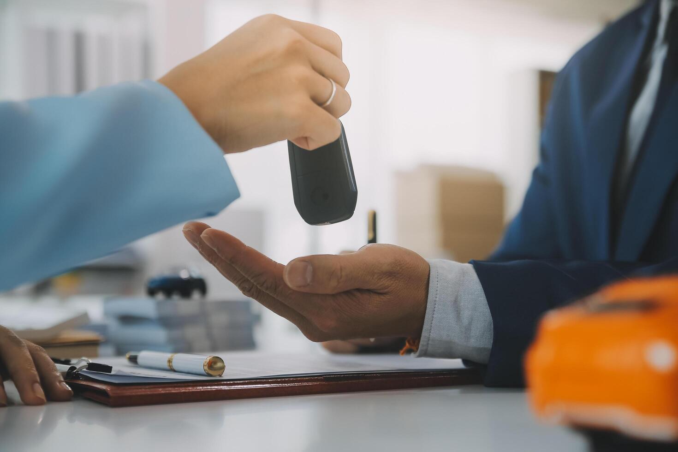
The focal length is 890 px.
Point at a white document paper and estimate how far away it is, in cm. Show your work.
Location: (275, 365)
Opposite edges: (85, 373), (459, 359)
Size in pixels = √((459 − 85)² + (373 − 359)²) = 374 px
Physical size ≈ 28.3 cm
Distance from the camera = focal length × physical size / size in pixels = 890 × 28.3 / 374 = 67.3 cm
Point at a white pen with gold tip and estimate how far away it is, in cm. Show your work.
Location: (179, 362)
Opposite edges: (127, 356), (225, 367)
Size in pixels = √((225 − 127)² + (367 − 356)²) = 99 px
Physical size ≈ 6.8 cm
Distance from the camera = focal length × physical size / size in pixels = 890 × 6.8 / 99 = 61.1 cm
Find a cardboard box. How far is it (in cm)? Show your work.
Location: (449, 212)
Opposite edges: (396, 201), (503, 220)
Size in pixels = √((503 − 396)² + (220 − 201)²) = 109 px
Physical size ≈ 27.5 cm
Distance from the camera = focal length × physical size / size in pixels = 890 × 27.5 / 109 = 224.5 cm
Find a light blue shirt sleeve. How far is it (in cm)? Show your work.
Location: (455, 314)
Opposite edges: (449, 260), (462, 358)
Size in pixels = √((462 − 449)² + (358 − 260)²) = 99 px
Physical size ≈ 7.1 cm
Distance from the camera = focal length × physical size / size in pixels = 890 × 7.1 / 99 = 63.8 cm
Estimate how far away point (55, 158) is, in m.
0.481
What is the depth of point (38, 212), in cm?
48.0
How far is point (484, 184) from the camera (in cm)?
228.7
